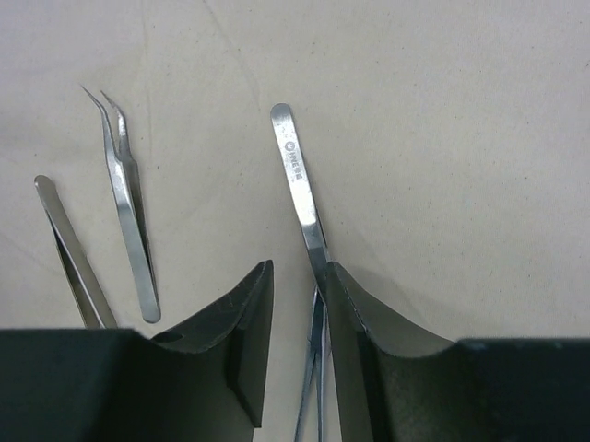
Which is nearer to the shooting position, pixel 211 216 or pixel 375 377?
pixel 375 377

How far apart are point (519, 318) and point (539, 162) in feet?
0.231

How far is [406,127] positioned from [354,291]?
0.091m

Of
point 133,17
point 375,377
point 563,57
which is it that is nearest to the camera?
point 375,377

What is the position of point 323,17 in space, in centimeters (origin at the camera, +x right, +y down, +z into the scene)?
(0.9, -9.6, 16.5)

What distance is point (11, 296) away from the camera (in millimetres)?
193

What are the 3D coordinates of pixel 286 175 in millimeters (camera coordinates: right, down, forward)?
(-8, -24, 172)

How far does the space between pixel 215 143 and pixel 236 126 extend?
0.043 ft

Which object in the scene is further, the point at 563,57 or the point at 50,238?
the point at 50,238

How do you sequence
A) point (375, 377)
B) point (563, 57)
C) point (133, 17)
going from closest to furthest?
point (375, 377), point (563, 57), point (133, 17)

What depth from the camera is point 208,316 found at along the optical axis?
0.088 metres

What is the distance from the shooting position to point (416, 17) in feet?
0.526

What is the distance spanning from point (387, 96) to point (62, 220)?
0.574ft

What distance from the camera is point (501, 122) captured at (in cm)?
15.9

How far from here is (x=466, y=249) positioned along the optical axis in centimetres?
16.4

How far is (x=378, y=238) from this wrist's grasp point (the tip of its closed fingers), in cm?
4.3

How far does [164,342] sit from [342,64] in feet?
0.470

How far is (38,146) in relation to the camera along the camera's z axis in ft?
0.610

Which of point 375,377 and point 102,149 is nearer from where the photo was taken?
point 375,377

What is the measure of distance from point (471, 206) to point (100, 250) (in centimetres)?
18.3

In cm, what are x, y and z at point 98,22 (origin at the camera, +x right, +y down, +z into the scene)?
(-10.1, -10.2, 17.8)

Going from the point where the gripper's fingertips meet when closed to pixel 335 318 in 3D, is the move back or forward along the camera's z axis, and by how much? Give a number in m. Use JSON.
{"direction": "back", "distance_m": 0.034}

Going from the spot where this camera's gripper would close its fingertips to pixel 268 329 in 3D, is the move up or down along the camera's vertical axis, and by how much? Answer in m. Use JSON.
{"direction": "down", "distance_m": 0.019}

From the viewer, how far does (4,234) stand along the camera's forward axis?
0.192 metres

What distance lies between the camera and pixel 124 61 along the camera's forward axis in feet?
0.582

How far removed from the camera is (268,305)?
0.419 ft

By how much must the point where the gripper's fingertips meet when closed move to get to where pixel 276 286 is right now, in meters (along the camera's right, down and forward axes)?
(-0.011, 0.011, 0.027)
